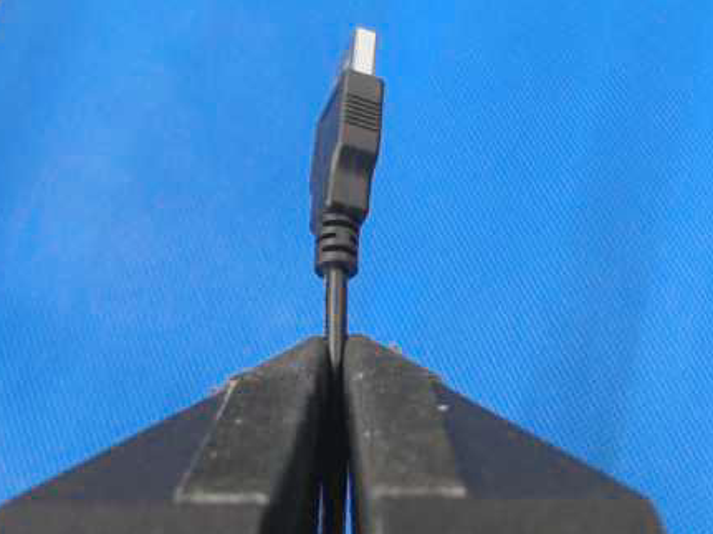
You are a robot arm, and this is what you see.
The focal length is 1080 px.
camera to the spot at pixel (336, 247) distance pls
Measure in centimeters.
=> Estimated at 16.4 centimeters.
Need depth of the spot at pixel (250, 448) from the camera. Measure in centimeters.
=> Its depth is about 9.7 centimeters.
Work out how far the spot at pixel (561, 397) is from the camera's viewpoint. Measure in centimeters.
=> 24.2 centimeters, roughly.
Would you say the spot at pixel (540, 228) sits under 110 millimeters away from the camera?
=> nope
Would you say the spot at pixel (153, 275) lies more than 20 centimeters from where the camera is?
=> yep
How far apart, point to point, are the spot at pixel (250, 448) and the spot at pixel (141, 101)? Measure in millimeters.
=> It's about 204 millimeters.
